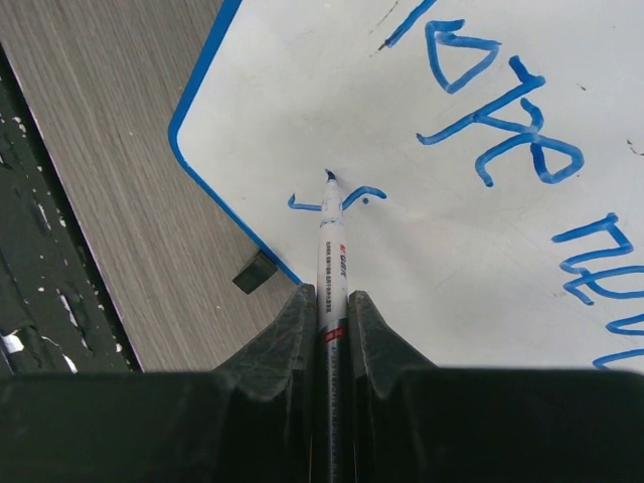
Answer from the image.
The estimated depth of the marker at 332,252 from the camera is 15 cm.
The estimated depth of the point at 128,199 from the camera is 26 cm.
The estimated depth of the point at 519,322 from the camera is 18 cm.
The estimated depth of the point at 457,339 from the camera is 21 cm.
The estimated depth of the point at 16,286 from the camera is 26 cm.
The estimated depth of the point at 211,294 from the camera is 27 cm.
